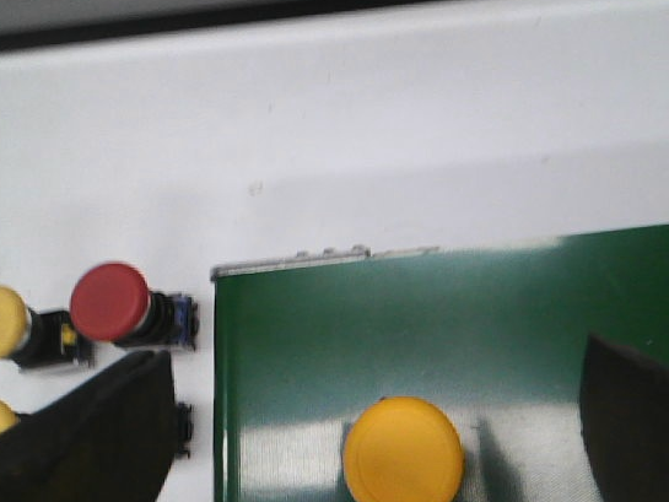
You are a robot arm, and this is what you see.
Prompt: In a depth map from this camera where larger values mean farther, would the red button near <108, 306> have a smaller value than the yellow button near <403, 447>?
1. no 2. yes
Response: 1

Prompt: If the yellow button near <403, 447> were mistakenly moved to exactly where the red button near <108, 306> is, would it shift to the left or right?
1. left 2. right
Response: 1

